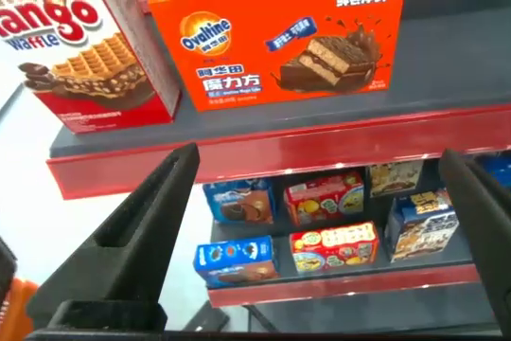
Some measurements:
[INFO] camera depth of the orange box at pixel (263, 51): 10 inches.
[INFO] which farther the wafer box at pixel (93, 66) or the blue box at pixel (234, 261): The blue box.
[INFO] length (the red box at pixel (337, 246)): 6 inches.
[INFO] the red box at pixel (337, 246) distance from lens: 22 inches.
